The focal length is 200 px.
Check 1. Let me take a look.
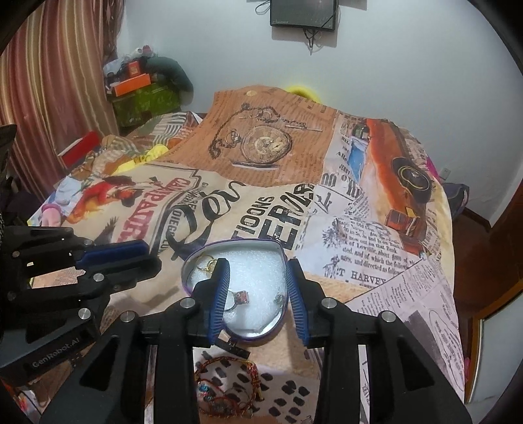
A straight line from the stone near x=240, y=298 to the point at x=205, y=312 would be 9.2 cm long.
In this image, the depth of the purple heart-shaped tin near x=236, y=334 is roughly 13.8 cm.
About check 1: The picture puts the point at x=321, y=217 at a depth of 25.1 cm.
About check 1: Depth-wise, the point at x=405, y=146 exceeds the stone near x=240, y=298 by 31.5 cm.
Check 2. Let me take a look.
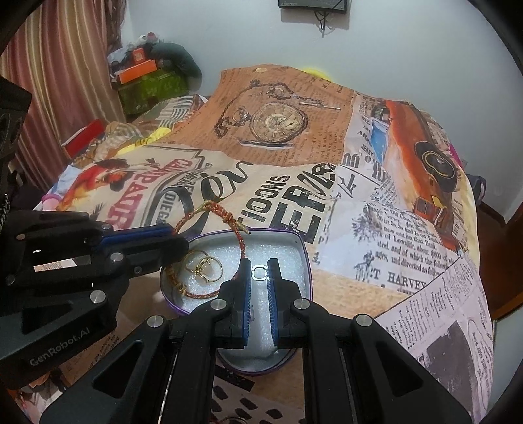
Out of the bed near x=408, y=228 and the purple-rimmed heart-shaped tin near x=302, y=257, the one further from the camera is the bed.
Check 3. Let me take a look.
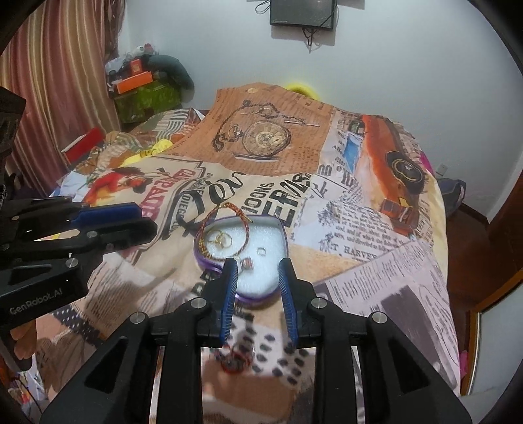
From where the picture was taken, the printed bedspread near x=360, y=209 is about 28.8 cm away.
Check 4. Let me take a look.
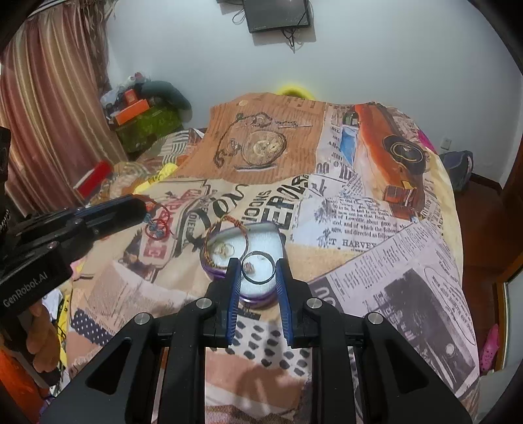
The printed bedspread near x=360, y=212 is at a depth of 26.8 cm.
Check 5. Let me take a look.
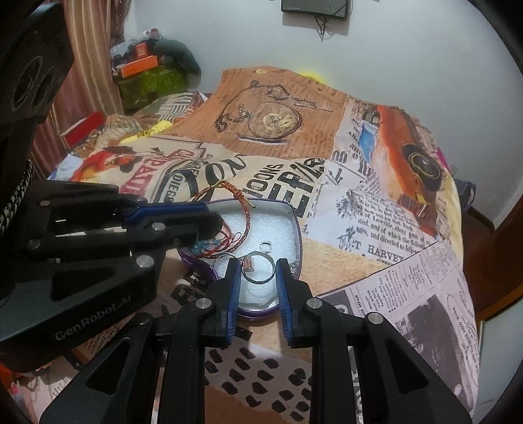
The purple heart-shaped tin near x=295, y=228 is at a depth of 16.0 cm.
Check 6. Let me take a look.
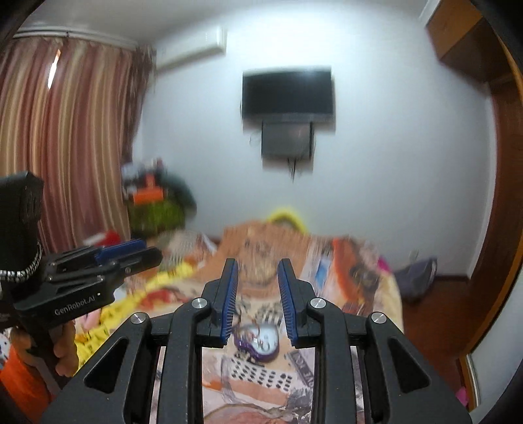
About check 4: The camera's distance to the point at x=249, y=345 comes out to 17.4 cm.
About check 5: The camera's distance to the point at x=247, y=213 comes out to 16.9 cm.
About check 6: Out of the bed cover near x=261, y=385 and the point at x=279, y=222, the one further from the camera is the point at x=279, y=222.
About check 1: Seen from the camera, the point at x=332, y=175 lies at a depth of 40.0 cm.
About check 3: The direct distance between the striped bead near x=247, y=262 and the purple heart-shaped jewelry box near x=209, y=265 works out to 3.7 cm.
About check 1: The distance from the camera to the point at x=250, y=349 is 15.4 cm.
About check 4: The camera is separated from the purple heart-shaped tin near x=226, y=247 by 24.0 cm.
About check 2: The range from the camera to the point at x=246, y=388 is 9.7 cm.
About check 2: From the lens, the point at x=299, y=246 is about 13.6 cm away.
